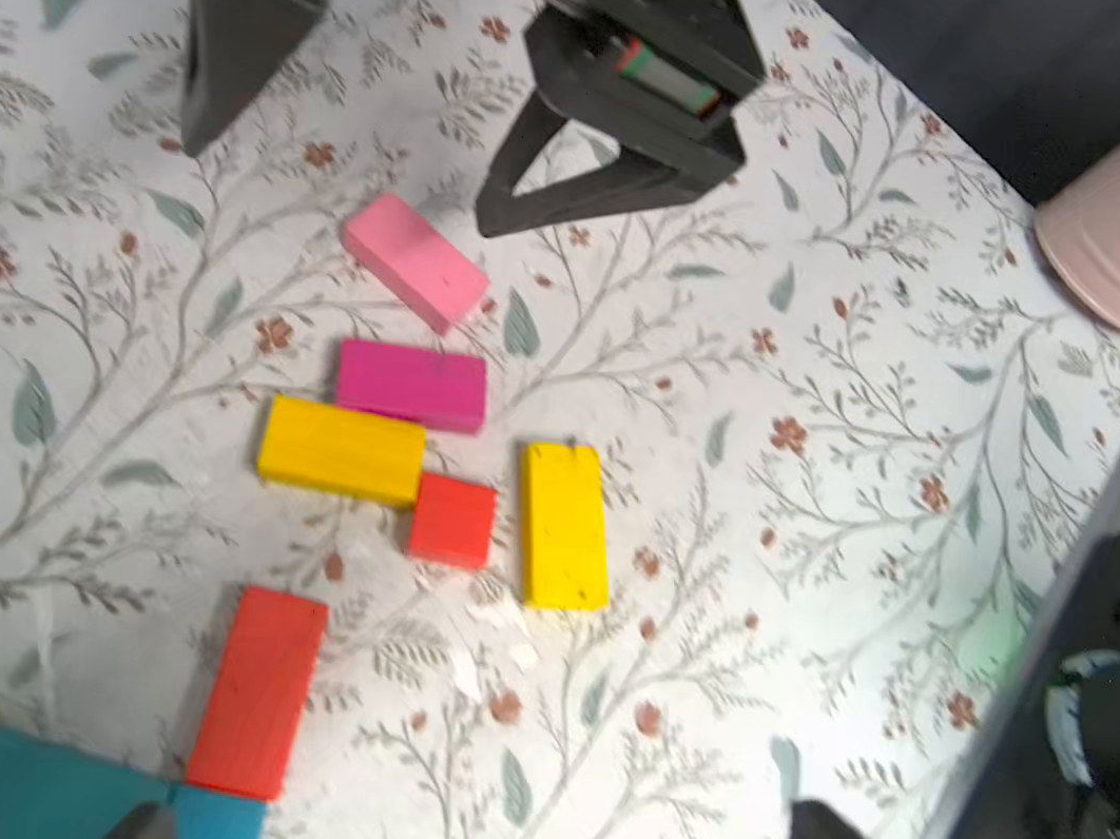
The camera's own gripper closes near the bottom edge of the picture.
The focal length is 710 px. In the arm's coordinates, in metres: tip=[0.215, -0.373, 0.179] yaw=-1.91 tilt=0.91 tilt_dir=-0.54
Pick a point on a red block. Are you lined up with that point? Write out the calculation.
Red block: pixel (282, 623)
Where the gripper would land, going straight down: (358, 795)
Gap right in the image ≈ -0.030 m
Gap up in the image ≈ 0.050 m
Image right, in the arm's axes = (cos(yaw), sin(yaw)) = (cos(-1.91), sin(-1.91)) = (-0.333, -0.943)
Image up, in the arm's axes = (-sin(yaw), cos(yaw)) = (0.943, -0.333)
Move = gap right × image right + gap up × image up = -0.030 × (-0.333, -0.943) + 0.050 × (0.943, -0.333) = (0.057, 0.012) m
Goal = tip + move = (0.215, -0.373) + (0.057, 0.012) = (0.272, -0.361) m
Distance to move = √(0.057² + 0.012²) = 0.058 m
Lined up (within 0.02 m)? 0.058 ≥ 0.02, so no
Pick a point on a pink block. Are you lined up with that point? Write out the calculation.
Pink block: pixel (394, 240)
Where the gripper would land, going straight down: (358, 795)
Gap right in the image ≈ 0.001 m
Gap up in the image ≈ 0.200 m
Image right, in the arm's axes = (cos(yaw), sin(yaw)) = (cos(-1.91), sin(-1.91)) = (-0.333, -0.943)
Image up, in the arm's axes = (-sin(yaw), cos(yaw)) = (0.943, -0.333)
Move = gap right × image right + gap up × image up = 0.001 × (-0.333, -0.943) + 0.200 × (0.943, -0.333) = (0.188, -0.068) m
Goal = tip + move = (0.215, -0.373) + (0.188, -0.068) = (0.403, -0.441) m
Distance to move = √(0.188² + (-0.068)²) = 0.200 m
Lined up (within 0.02 m)? 0.200 ≥ 0.02, so no
